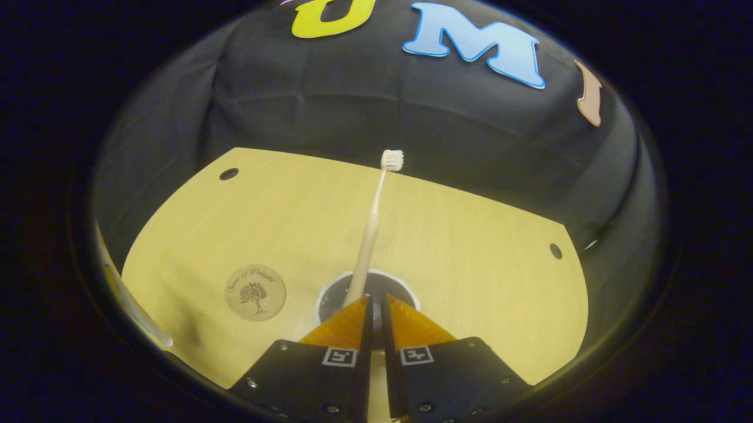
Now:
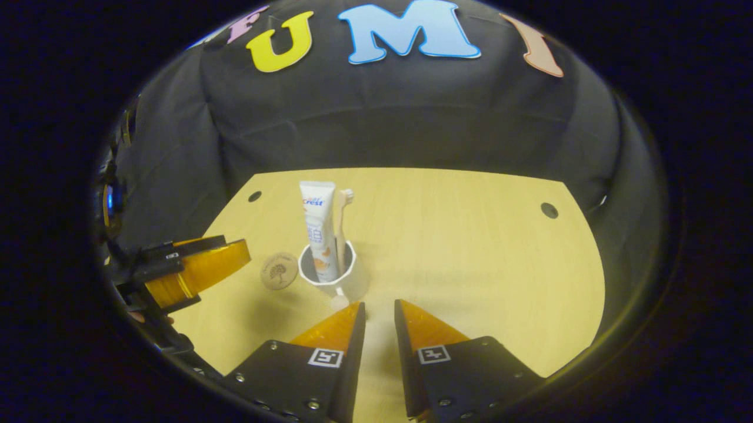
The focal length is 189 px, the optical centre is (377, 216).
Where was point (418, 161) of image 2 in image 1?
[437, 175]
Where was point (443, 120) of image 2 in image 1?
[479, 139]
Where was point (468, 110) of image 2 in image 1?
[507, 135]
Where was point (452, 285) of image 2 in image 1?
[483, 325]
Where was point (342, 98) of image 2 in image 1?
[378, 82]
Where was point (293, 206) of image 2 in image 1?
[278, 195]
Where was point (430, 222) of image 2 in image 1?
[457, 251]
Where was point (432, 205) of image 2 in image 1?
[456, 230]
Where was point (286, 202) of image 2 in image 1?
[269, 188]
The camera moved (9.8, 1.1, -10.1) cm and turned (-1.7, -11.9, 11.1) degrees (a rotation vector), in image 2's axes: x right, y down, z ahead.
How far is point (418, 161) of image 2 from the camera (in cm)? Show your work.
In image 1: (437, 175)
Lens distortion: too large to triangulate
Depth by eye ≈ 51.8 cm
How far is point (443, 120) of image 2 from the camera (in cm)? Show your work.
In image 1: (479, 139)
Lens distortion: too large to triangulate
Depth by eye ≈ 40.8 cm
